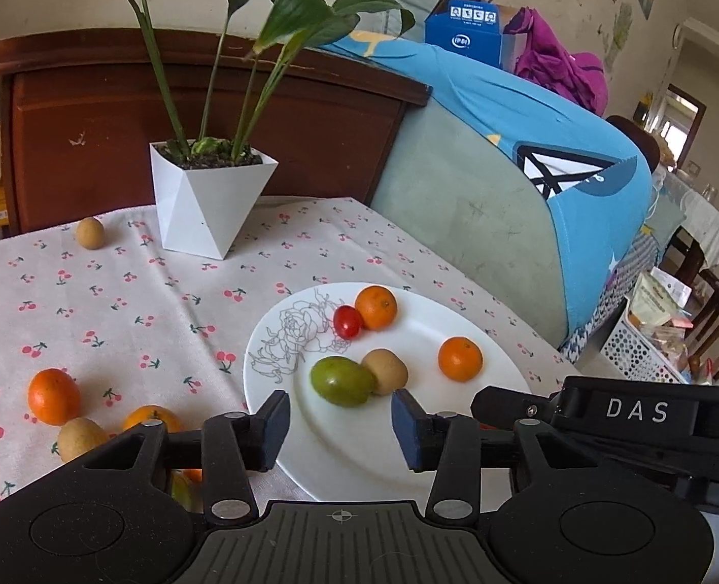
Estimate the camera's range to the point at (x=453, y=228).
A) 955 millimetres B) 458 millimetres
B)
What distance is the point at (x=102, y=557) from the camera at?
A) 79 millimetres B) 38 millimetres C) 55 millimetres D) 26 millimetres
B)
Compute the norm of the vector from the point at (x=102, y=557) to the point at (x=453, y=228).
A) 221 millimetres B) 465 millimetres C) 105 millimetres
B)
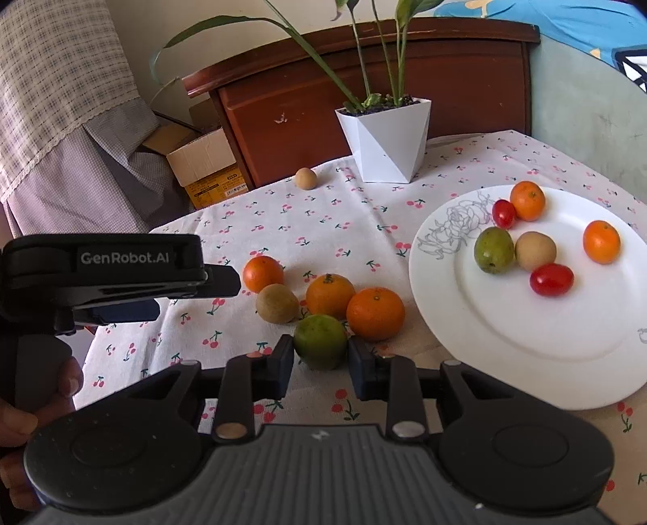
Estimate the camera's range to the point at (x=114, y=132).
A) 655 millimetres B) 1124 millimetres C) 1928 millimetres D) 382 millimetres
D)
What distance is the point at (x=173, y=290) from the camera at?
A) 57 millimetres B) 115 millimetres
B)
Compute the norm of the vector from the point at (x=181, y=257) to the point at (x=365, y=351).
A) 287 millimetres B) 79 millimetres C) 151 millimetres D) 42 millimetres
B)
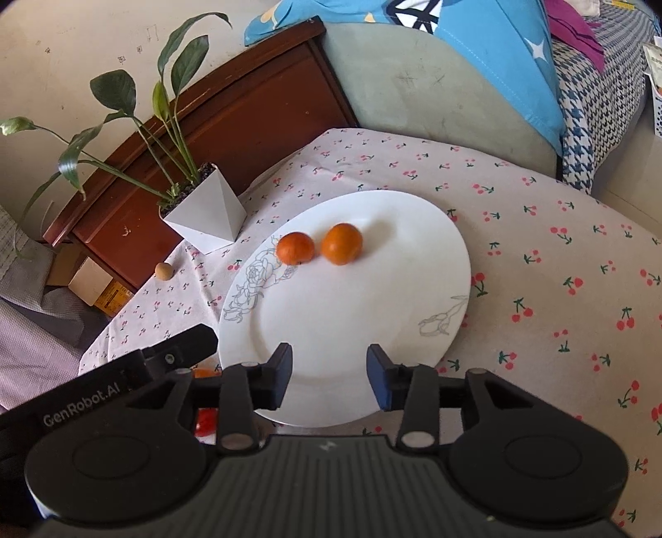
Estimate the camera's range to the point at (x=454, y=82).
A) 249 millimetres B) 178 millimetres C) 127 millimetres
A)
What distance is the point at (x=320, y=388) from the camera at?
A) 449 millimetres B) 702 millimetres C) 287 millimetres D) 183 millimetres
D)
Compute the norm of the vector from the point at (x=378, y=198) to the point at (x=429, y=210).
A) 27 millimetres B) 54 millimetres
B)
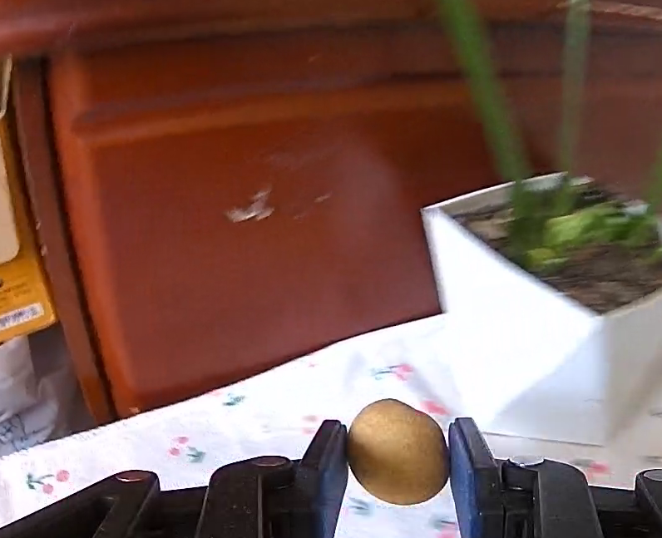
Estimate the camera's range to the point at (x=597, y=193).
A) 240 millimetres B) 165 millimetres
A)
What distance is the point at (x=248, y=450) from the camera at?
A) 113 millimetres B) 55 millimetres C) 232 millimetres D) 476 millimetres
C)
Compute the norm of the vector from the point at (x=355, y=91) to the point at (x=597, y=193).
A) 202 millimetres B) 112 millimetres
B)
